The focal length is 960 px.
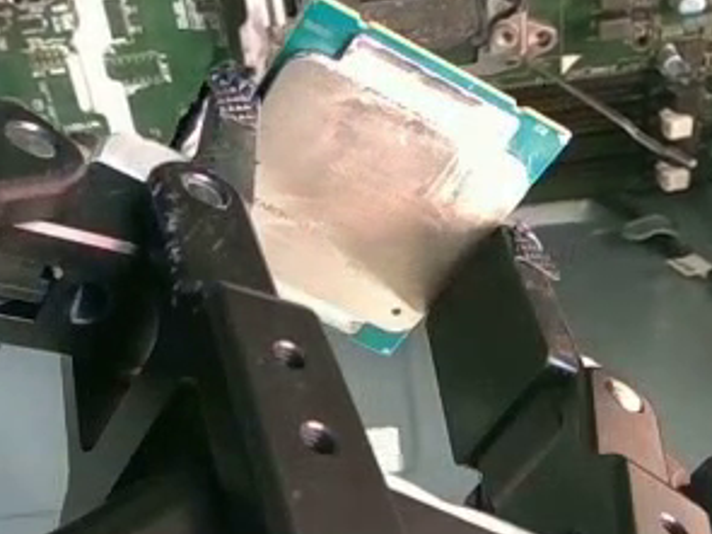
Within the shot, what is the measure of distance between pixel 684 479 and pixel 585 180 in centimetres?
23.9

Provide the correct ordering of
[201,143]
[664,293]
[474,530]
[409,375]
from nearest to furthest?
[474,530] → [201,143] → [409,375] → [664,293]

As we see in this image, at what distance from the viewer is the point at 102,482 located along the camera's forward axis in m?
0.096

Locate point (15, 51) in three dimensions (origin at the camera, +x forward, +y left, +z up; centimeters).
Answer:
(30.8, 11.2, 7.1)

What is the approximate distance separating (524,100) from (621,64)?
3.3cm

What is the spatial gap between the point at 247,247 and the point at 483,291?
5.2 centimetres

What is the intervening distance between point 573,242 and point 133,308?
0.824 feet

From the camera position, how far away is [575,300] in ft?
1.028

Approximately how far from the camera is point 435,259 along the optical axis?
0.493 ft

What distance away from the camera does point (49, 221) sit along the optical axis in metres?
0.100

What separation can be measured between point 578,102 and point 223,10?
4.78 inches

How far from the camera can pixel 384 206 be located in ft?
0.479

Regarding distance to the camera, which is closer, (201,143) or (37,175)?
(37,175)

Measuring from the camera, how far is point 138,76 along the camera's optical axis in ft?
1.032

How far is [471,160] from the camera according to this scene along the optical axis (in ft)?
0.466

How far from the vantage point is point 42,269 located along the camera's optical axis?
10.1cm

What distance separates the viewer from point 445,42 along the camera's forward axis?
12.10 inches

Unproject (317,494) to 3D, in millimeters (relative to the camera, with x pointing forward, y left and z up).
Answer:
(73, 3, -17)

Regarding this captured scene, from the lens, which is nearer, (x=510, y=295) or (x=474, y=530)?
(x=474, y=530)

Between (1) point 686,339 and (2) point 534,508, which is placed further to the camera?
(1) point 686,339

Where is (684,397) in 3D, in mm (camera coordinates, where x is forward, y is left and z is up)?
(273, -91, -36)

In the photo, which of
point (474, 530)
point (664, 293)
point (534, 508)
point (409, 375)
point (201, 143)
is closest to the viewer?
point (474, 530)

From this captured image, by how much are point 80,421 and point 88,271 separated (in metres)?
0.016
